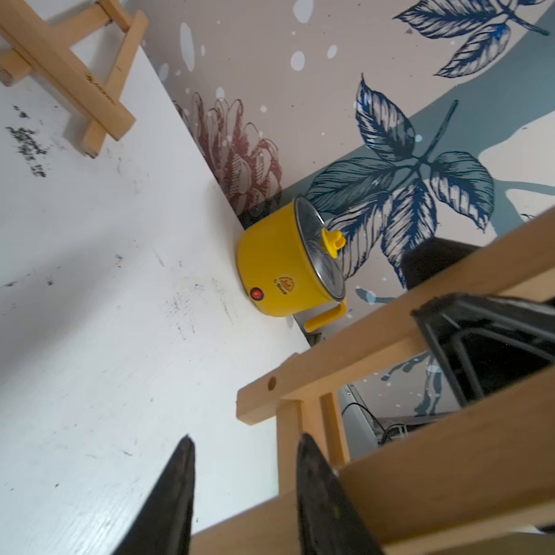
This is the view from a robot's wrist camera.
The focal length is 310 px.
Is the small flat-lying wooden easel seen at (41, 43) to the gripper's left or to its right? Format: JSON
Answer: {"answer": "left"}
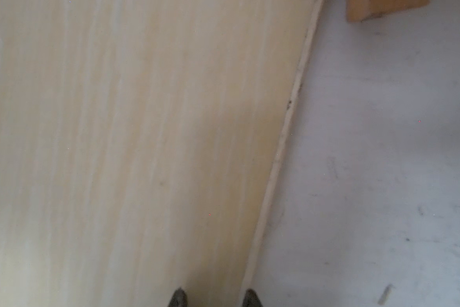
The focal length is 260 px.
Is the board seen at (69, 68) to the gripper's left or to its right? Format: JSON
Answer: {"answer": "left"}
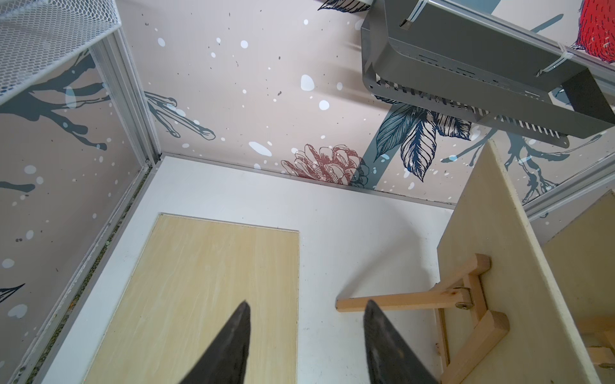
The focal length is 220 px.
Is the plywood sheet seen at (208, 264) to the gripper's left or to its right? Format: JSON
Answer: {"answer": "left"}
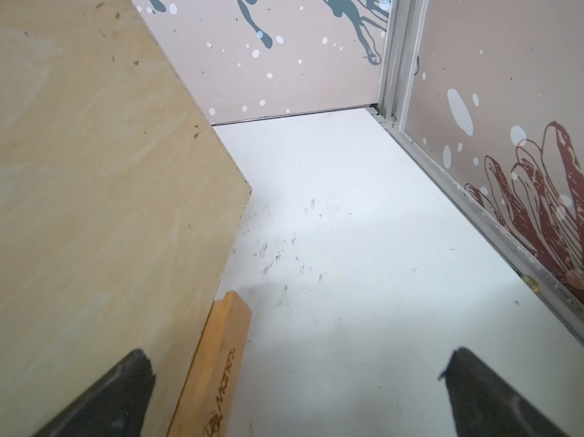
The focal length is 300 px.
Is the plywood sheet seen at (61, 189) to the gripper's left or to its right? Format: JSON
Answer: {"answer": "left"}
